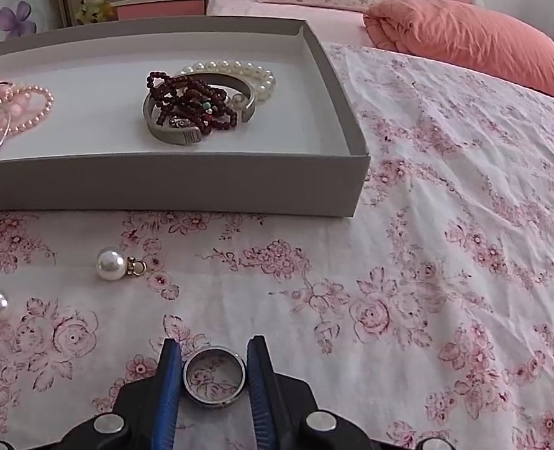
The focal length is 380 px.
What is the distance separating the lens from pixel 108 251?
0.448ft

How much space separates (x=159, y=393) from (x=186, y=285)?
0.06 meters

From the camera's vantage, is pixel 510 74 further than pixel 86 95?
Yes

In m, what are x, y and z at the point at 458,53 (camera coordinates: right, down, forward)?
(0.521, -0.477, 0.908)

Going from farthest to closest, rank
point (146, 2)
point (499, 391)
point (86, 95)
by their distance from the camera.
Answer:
point (146, 2)
point (86, 95)
point (499, 391)

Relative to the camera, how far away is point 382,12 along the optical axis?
1.14m

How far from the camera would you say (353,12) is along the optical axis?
1.47m

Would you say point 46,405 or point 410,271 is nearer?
point 46,405

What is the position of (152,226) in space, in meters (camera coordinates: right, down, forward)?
(-0.054, 0.000, 0.161)

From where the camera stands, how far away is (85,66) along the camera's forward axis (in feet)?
0.90

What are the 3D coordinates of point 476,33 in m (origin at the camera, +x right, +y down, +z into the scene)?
(0.598, -0.554, 0.903)

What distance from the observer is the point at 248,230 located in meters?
0.17

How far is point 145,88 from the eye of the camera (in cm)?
24.8

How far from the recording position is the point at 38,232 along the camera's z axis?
152 mm

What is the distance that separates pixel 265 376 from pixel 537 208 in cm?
21.1

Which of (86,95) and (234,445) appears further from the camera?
(86,95)

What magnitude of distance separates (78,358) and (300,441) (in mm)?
87

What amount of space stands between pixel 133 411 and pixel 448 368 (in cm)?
11.2

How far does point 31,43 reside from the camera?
27.3cm

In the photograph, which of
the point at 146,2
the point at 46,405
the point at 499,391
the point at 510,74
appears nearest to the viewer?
the point at 46,405

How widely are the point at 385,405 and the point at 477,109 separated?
0.27 metres

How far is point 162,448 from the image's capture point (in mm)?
68

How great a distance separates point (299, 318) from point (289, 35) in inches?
9.90
